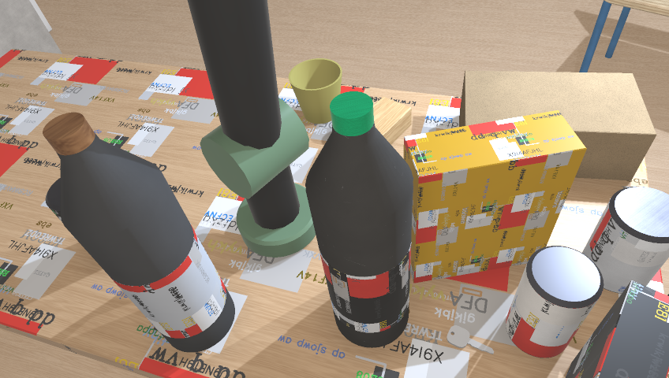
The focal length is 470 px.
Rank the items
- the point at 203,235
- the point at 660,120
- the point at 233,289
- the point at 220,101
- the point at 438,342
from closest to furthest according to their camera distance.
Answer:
the point at 220,101, the point at 438,342, the point at 233,289, the point at 203,235, the point at 660,120

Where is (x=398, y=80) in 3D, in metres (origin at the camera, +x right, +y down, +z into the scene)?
(0.293, -0.494, 2.121)

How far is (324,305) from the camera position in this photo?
0.565 meters

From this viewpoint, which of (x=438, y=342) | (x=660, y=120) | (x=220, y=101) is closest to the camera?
(x=220, y=101)

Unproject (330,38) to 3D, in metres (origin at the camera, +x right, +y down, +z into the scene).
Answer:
(-0.023, -0.786, 2.423)

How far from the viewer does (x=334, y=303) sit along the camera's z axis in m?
0.489

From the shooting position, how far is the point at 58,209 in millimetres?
553

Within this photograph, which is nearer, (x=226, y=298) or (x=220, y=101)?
(x=220, y=101)

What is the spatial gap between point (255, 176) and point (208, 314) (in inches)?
6.30

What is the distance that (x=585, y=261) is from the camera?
0.433 metres

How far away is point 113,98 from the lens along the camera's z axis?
0.902 meters

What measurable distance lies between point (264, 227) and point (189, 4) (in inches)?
12.15

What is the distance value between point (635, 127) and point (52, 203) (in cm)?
72.5

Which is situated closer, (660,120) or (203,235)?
(203,235)

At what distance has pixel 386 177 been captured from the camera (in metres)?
0.345

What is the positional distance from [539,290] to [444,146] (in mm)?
157

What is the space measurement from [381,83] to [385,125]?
146.9 centimetres

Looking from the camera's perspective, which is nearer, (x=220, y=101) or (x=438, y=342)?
(x=220, y=101)

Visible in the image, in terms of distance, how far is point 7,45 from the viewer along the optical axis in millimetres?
2073

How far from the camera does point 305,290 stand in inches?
22.90

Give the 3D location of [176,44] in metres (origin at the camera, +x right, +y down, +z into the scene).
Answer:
(-0.864, -0.791, 2.544)

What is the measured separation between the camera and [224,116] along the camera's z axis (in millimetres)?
463

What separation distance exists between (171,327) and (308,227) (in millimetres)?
204
